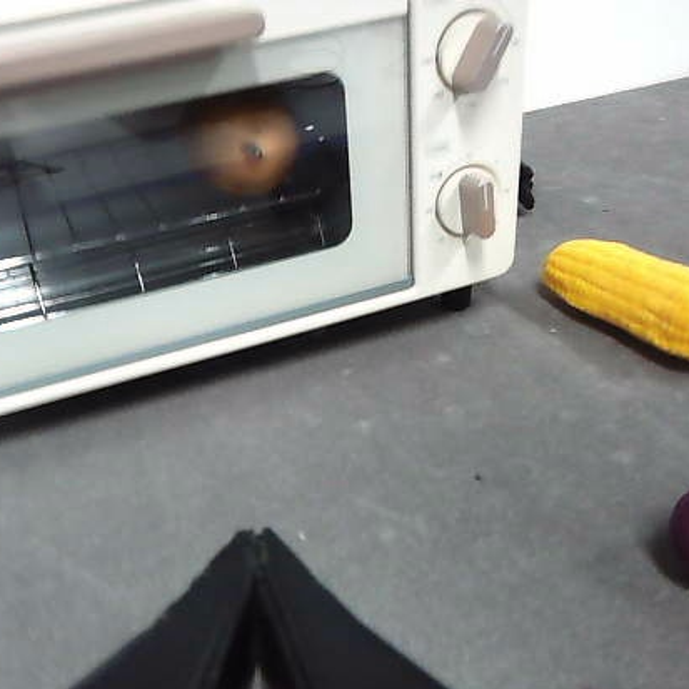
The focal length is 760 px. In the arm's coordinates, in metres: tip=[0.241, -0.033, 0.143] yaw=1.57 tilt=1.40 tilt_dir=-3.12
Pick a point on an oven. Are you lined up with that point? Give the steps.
Oven: at (127, 319)
Where the gripper would land if it went straight down: below the picture
Error right in the picture: about -0.074 m
Error up in the picture: about 0.263 m
Picture right, in the arm's axes = (cos(yaw), sin(yaw)) = (cos(1.57), sin(1.57)) = (0.001, 1.000)
Picture up, in the arm's axes = (-sin(yaw), cos(yaw)) = (-1.000, 0.001)
Move = error right * picture right + error up * picture up = -0.074 * (0.001, 1.000) + 0.263 * (-1.000, 0.001) = (-0.263, -0.074) m
Target = tip + move = (0.241, -0.033) + (-0.263, -0.074) = (-0.022, -0.107) m
Length of the move = sqrt((-0.263)^2 + (-0.074)^2) = 0.273 m
Lined up (within 0.02 m)? 0.273 >= 0.02, so no
